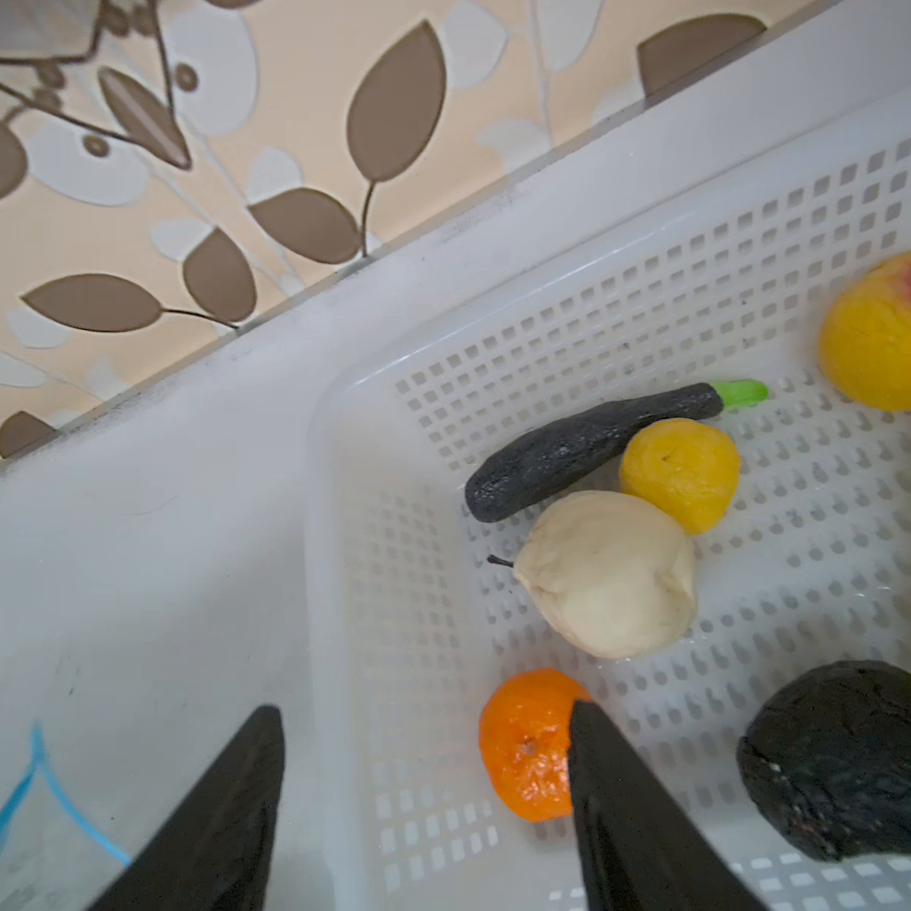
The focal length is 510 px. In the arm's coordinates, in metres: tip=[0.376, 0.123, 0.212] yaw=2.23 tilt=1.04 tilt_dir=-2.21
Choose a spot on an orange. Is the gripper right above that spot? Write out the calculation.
Orange: at (525, 713)
Spot straight below the gripper: (586, 743)
Offset right in the image ≈ -0.018 m
Offset up in the image ≈ 0.011 m
Image right, in the arm's axes = (cos(yaw), sin(yaw)) = (cos(2.23), sin(2.23)) = (-0.612, 0.790)
Image up, in the arm's axes = (-sin(yaw), cos(yaw)) = (-0.790, -0.612)
Move = offset right × image right + offset up × image up = -0.018 × (-0.612, 0.790) + 0.011 × (-0.790, -0.612) = (0.002, -0.021) m
Target = tip + move = (0.376, 0.123) + (0.002, -0.021) = (0.378, 0.102) m
Distance to move = √(0.002² + (-0.021)²) = 0.021 m
Lined up (within 0.02 m)? 0.021 ≥ 0.02, so no
